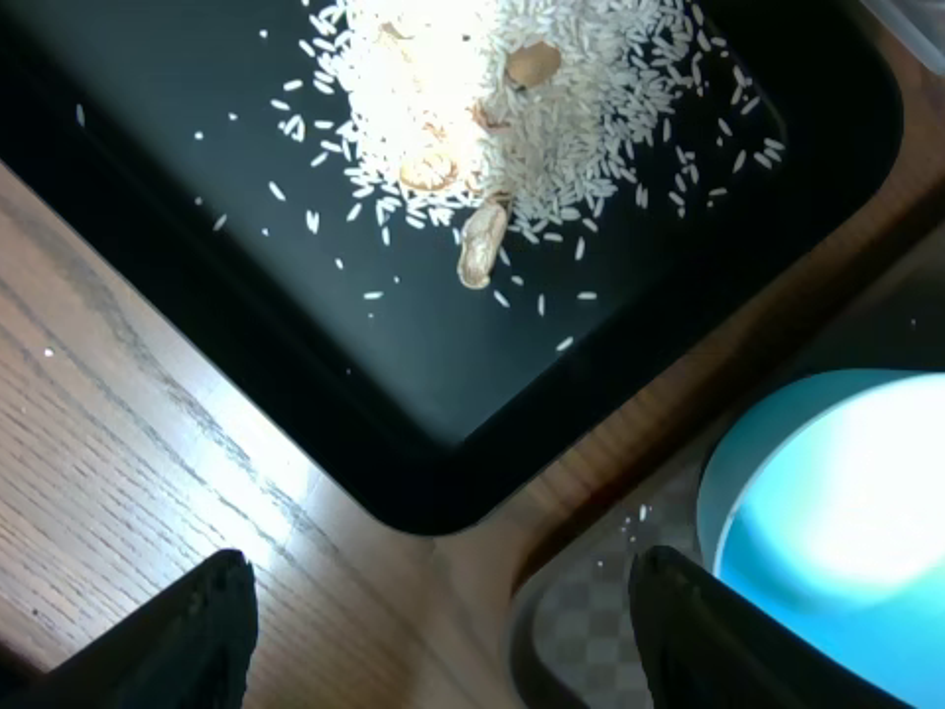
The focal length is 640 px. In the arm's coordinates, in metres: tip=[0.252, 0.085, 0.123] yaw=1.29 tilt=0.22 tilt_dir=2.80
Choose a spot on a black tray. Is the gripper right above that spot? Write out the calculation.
Black tray: at (430, 400)
Spot straight below the gripper: (431, 365)
Offset right in the picture: about 0.000 m
Offset up in the picture: about -0.012 m
Picture right, in the arm's axes = (cos(yaw), sin(yaw)) = (cos(1.29), sin(1.29)) = (0.277, 0.961)
Picture up, in the arm's axes = (-sin(yaw), cos(yaw)) = (-0.961, 0.277)
Move = offset right * picture right + offset up * picture up = 0.000 * (0.277, 0.961) + (-0.012) * (-0.961, 0.277) = (0.012, -0.003) m
Goal = tip + move = (0.252, 0.085) + (0.012, -0.003) = (0.264, 0.082) m
Distance to move = sqrt(0.012^2 + (-0.003)^2) = 0.012 m
Lined up (within 0.02 m)? 0.012 < 0.02, so yes
